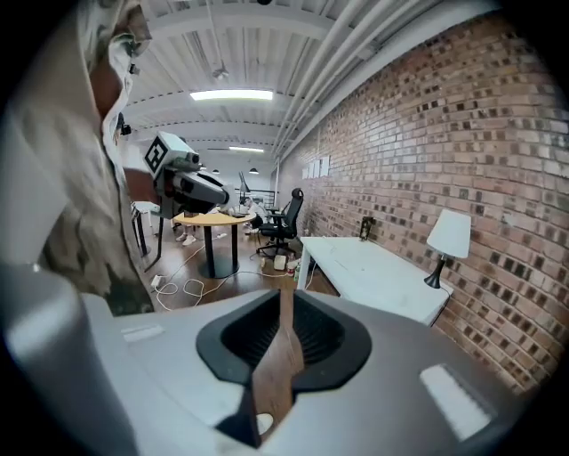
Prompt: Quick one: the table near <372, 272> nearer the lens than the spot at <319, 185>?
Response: yes

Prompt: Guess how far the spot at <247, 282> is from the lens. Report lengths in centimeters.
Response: 149.6

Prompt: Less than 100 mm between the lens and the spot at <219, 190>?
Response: no

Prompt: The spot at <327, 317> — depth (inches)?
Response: 2.7

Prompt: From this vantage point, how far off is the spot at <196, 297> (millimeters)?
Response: 1114

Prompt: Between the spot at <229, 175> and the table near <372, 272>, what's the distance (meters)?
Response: 5.468

